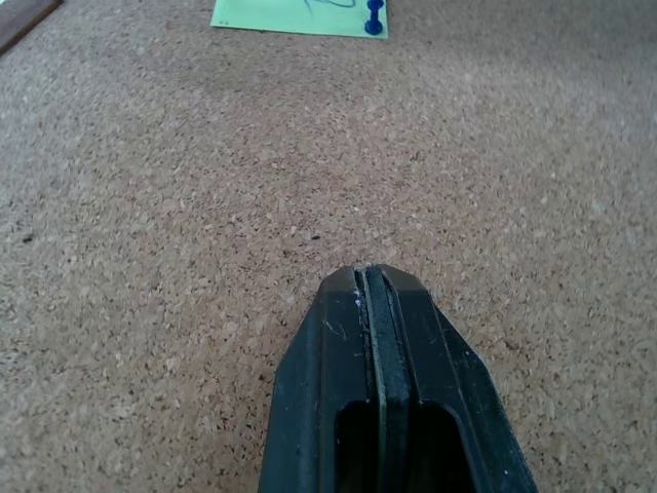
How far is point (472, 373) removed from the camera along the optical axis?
0.06m

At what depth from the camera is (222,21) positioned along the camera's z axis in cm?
16.3

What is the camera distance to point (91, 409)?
88 mm

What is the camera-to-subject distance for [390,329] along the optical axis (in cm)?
6.9

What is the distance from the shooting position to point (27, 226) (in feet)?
0.36

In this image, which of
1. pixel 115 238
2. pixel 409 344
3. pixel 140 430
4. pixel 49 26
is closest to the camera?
pixel 409 344

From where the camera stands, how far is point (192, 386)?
0.299ft

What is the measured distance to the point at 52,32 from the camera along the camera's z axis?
0.15 meters

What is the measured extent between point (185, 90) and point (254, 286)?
0.08m

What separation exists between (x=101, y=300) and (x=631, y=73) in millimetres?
211

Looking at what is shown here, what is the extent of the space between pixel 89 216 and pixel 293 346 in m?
0.08

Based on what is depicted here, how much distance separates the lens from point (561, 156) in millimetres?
139

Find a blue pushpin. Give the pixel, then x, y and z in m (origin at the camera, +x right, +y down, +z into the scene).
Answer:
[375,20], at (0.019, -0.095, 0.165)

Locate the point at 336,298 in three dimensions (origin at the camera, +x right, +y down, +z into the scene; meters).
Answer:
(0.002, 0.010, 0.080)

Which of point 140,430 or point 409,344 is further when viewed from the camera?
point 140,430

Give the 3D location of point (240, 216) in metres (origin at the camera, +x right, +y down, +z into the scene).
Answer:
(-0.025, -0.010, 0.116)

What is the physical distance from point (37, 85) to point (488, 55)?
0.566 ft

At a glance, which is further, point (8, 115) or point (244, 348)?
point (8, 115)
